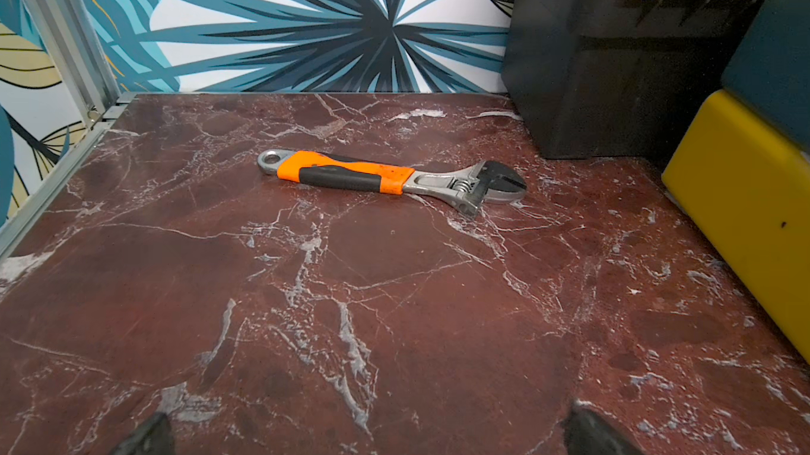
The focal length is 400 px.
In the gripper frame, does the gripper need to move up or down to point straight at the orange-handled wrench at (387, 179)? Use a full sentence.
In the tool frame, the vertical direction toward the orange-handled wrench at (387, 179) is down.
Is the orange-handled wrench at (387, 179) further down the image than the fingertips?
No.
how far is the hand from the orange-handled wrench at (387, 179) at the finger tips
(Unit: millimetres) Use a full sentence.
The orange-handled wrench at (387, 179) lies roughly 212 mm from the fingertips.
